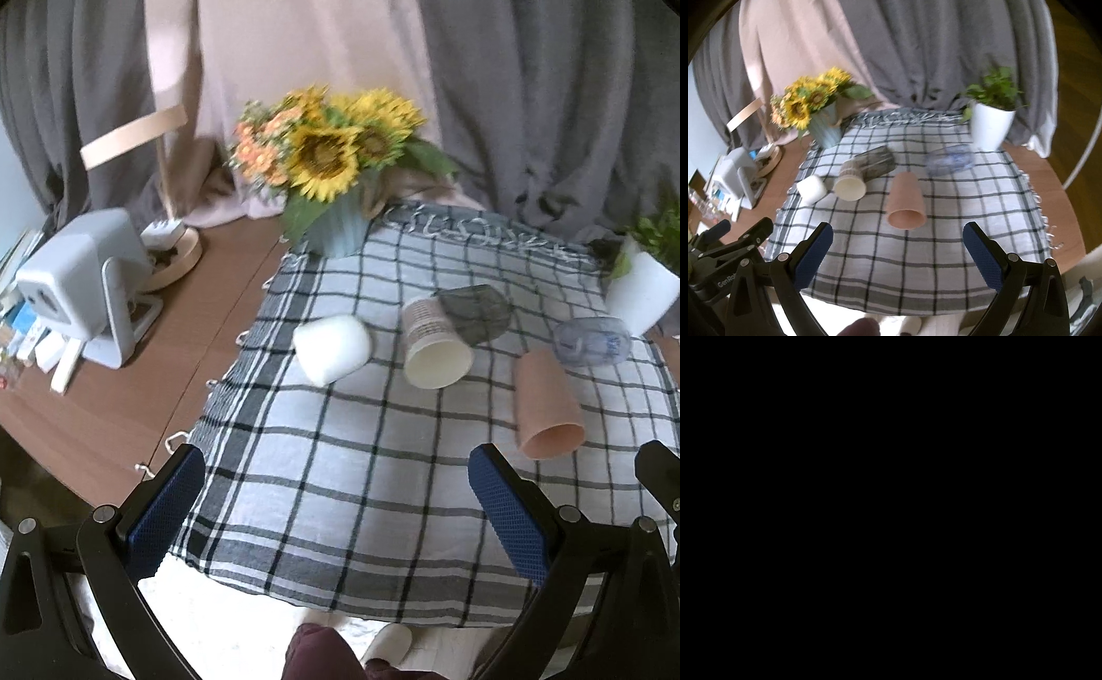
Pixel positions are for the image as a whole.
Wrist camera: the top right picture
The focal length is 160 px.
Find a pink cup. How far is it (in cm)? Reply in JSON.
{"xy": [907, 203], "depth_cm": 28.3}
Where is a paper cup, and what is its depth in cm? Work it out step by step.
Location: (851, 184)
Opposite edges: (841, 167), (855, 200)
Size in the image = √((855 − 841)² + (200 − 167)²) = 36 px
Real size ≈ 8.8 cm
Distance = focal length × real size / size in the image = 160 × 8.8 / 36 = 39.1 cm
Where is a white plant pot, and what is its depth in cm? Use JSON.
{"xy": [990, 126], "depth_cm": 38.8}
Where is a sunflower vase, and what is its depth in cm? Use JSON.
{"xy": [824, 129], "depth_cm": 48.4}
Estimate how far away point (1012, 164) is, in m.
0.40
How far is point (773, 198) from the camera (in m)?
0.42
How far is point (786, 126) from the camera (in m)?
0.37
